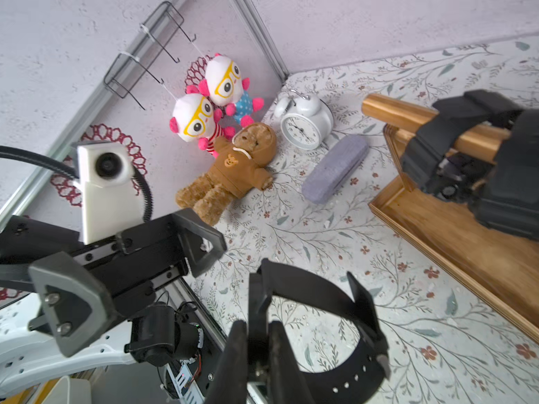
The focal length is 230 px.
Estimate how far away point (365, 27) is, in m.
0.565
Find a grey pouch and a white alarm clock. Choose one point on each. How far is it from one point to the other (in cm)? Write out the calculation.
Grey pouch: at (346, 154), depth ≈ 45.5 cm
White alarm clock: at (305, 114), depth ≈ 46.9 cm
Gap in the image plane ≈ 11.1 cm
Depth gap = 46.9 − 45.5 = 1.4 cm
Distance = √(gap in the image plane² + depth gap²) = √(11.1² + 1.4²) = 11.2 cm
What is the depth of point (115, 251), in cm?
18.9
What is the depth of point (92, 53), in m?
0.514
